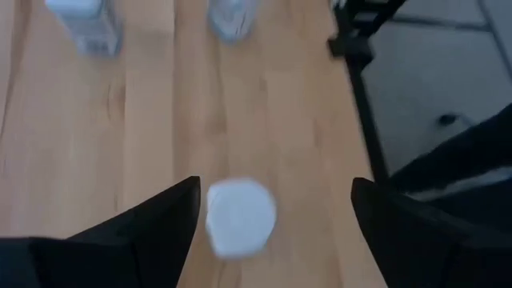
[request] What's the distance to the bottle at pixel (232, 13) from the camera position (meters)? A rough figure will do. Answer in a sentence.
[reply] The z-distance from the camera to the bottle at pixel (232, 13) is 0.25 m.
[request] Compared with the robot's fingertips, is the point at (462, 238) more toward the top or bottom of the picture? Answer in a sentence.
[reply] The point at (462, 238) is closer to the bottom edge than the robot's fingertips.
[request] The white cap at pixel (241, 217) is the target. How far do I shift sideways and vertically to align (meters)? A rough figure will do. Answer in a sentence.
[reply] Along its own axes, the gripper should go toward the white cap at pixel (241, 217) by 0.02 m left and 0.04 m down.
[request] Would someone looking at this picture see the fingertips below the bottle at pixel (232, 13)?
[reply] Yes.
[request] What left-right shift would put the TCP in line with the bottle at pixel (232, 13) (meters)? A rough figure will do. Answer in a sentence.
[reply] Measured left/right from the fingertips, the bottle at pixel (232, 13) sits 0.03 m left.
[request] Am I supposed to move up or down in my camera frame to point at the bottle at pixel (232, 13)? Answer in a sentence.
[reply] Judging by the wrist camera, the tool tip reaches alignment with the bottle at pixel (232, 13) by moving up.
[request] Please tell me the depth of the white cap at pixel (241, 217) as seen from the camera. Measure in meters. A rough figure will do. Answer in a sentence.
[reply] Seen from the camera, the white cap at pixel (241, 217) lies at a depth of 0.15 m.
